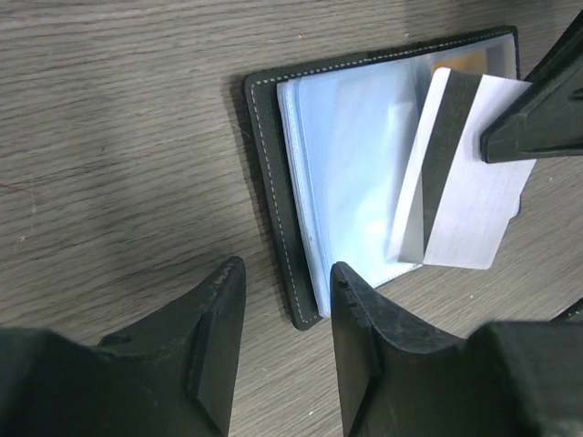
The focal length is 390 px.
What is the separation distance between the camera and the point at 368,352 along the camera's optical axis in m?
0.072

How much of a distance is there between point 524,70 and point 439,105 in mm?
96

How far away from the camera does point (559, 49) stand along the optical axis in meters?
0.150

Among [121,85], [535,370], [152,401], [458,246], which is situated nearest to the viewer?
[535,370]

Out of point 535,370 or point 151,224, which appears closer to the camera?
point 535,370

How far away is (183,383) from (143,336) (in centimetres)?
1.5

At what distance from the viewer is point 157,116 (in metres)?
0.128

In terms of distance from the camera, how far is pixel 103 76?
119mm

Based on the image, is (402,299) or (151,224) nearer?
(151,224)

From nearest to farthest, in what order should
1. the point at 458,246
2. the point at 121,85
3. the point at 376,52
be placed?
the point at 121,85, the point at 376,52, the point at 458,246

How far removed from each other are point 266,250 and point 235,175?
3.3 centimetres

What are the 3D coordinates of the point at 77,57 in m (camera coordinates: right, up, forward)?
(-0.063, 0.047, 0.115)

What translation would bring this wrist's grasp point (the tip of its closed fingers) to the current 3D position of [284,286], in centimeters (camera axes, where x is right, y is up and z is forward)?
(-0.1, -0.9, 1.1)

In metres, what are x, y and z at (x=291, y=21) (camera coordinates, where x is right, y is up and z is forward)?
(0.000, 0.072, 0.144)

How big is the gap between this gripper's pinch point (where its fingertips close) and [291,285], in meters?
0.012

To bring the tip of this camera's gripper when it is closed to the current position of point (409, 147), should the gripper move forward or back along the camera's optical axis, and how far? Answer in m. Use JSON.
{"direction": "forward", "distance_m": 0.019}

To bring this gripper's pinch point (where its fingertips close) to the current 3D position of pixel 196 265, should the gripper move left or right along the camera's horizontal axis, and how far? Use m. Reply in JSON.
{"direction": "left", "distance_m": 0.033}

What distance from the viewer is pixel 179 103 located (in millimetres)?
131

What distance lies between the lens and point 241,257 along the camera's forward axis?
15.3 cm

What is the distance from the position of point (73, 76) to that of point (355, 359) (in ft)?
0.363

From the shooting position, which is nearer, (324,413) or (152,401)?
(152,401)

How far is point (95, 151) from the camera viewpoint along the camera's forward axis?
121mm

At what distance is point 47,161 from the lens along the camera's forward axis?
0.116 metres

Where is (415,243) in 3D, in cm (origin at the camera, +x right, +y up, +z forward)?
(5.6, -1.1, 17.7)

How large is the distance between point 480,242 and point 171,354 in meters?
0.160

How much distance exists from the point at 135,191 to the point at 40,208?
2.7 centimetres

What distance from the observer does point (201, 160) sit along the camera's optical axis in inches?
5.43
